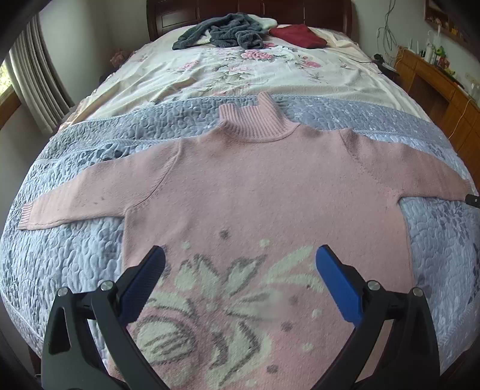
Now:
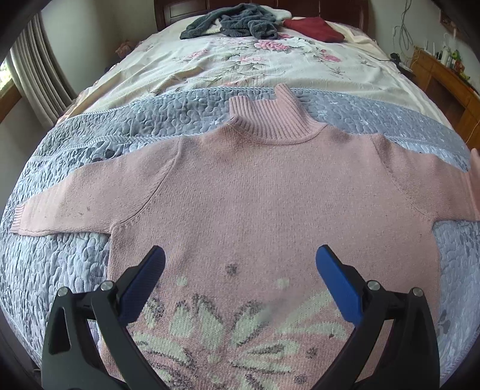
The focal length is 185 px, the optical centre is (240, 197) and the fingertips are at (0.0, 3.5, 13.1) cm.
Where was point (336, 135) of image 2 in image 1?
[308, 132]
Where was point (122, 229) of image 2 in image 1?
[135, 211]
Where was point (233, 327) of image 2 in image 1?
[226, 279]
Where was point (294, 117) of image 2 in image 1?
[273, 119]
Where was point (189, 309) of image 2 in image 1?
[191, 266]
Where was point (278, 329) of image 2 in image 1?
[263, 279]
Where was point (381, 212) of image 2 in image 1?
[347, 190]
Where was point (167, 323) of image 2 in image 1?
[173, 279]
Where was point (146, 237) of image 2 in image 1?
[155, 215]
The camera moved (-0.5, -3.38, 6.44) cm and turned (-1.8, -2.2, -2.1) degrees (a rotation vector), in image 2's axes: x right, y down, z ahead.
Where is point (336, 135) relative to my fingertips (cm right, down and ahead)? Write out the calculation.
Match in image 1: (308, 132)
Lens distortion: too large to triangulate
Estimated depth ≈ 26.5 cm
Right of the camera ≈ 15.9 cm
Down from the camera ≈ -10.3 cm
Offset = (right, down, depth) − fingertips = (15.9, -10.3, 26.5) − (0.0, 3.5, 13.1) = (15.9, -13.8, 13.4) cm
Between the fingers? no
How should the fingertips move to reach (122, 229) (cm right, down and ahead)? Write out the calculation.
Match in image 1: (135, 211)
Lens distortion: too large to triangulate
Estimated depth ≈ 20.1 cm
Right of the camera ≈ -15.3 cm
Down from the camera ≈ 4.2 cm
Offset = (right, down, depth) − fingertips = (-15.3, 4.2, 20.1) − (0.0, 3.5, 13.1) = (-15.3, 0.7, 7.0) cm
Between the fingers? no
